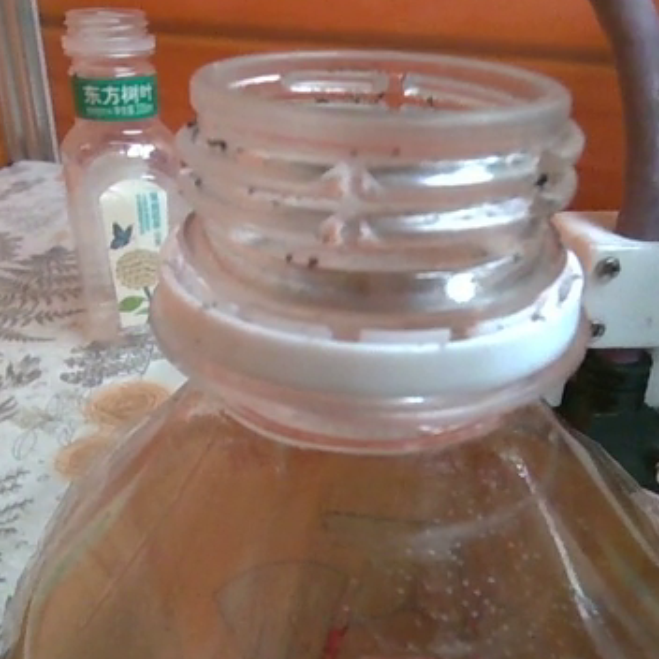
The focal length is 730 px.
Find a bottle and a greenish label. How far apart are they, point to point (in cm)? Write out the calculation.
Bottle: at (117, 150), depth ~ 34.3 cm
Greenish label: at (100, 98), depth ~ 33.3 cm
Difference across the image ~ 2.2 cm
Depth difference = 34.3 - 33.3 = 1.0 cm
Total distance = sqrt(difference across the image**2 + depth difference**2) = sqrt(2.2**2 + 1.0**2) = 2.4 cm
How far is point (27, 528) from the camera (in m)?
0.267
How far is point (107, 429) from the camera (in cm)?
32.2
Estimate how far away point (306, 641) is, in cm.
7.0
